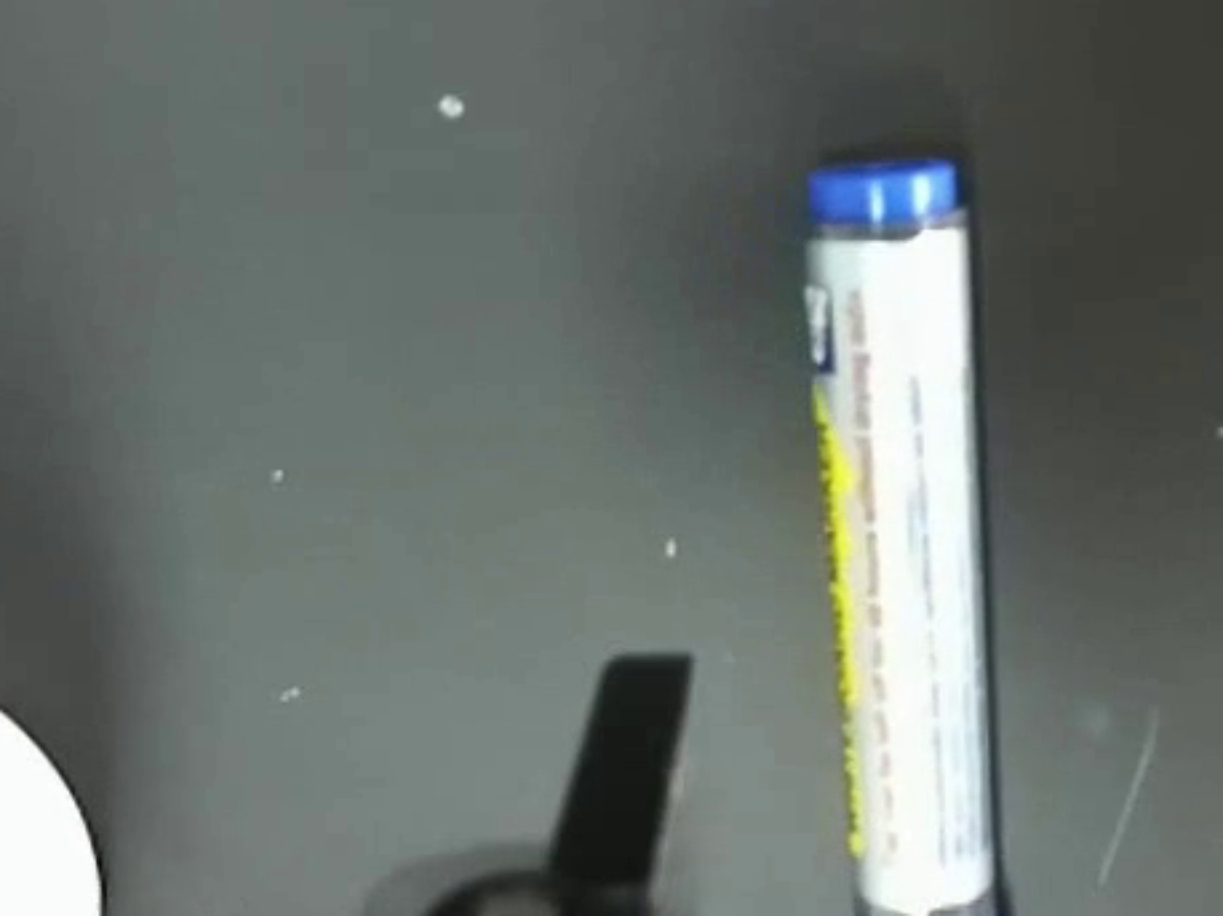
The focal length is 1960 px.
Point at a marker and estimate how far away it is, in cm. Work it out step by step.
Location: (911, 570)
Edges: (837, 641), (992, 632)
Apparent size = √((992 − 837)² + (641 − 632)²) = 155 px
Real size ≈ 1.9 cm
Distance from the camera = focal length × real size ÷ apparent size = 1960 × 1.9 ÷ 155 = 24.0 cm
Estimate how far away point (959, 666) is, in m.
0.233
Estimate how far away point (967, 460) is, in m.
0.229
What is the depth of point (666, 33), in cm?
22.9
